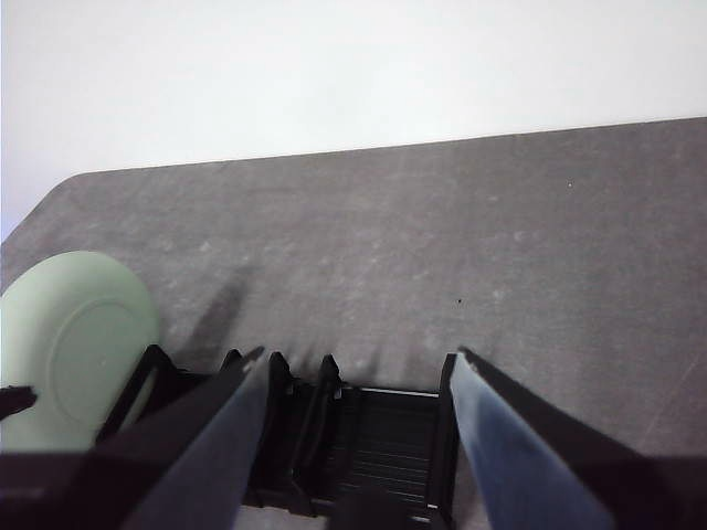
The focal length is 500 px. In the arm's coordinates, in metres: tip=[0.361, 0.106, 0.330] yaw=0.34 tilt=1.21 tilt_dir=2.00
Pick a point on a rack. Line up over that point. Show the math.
Rack: at (377, 441)
Spot straight below the gripper: below the picture
Gap right in the picture ≈ -0.053 m
Gap up in the picture ≈ 0.137 m
Picture right, in the arm's axes = (cos(yaw), sin(yaw)) = (cos(0.34), sin(0.34)) = (0.943, 0.333)
Picture up, in the arm's axes = (-sin(yaw), cos(yaw)) = (-0.333, 0.943)
Move = gap right × picture right + gap up × picture up = -0.053 × (0.943, 0.333) + 0.137 × (-0.333, 0.943) = (-0.096, 0.112) m
Goal = tip + move = (0.361, 0.106) + (-0.096, 0.112) = (0.265, 0.218) m
Distance to move = √((-0.096)² + 0.112²) = 0.148 m
Lined up to begin with (within 0.02 m)? 0.148 ≥ 0.02, so no
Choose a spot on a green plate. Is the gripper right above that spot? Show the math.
Green plate: at (65, 342)
Spot straight below the gripper: below the picture
Gap right in the picture ≈ -0.266 m
Gap up in the picture ≈ 0.161 m
Picture right, in the arm's axes = (cos(yaw), sin(yaw)) = (cos(0.34), sin(0.34)) = (0.943, 0.333)
Picture up, in the arm's axes = (-sin(yaw), cos(yaw)) = (-0.333, 0.943)
Move = gap right × picture right + gap up × picture up = -0.266 × (0.943, 0.333) + 0.161 × (-0.333, 0.943) = (-0.304, 0.063) m
Goal = tip + move = (0.361, 0.106) + (-0.304, 0.063) = (0.057, 0.169) m
Distance to move = √((-0.304)² + 0.063²) = 0.310 m
Lined up (within 0.02 m)? 0.310 ≥ 0.02, so no
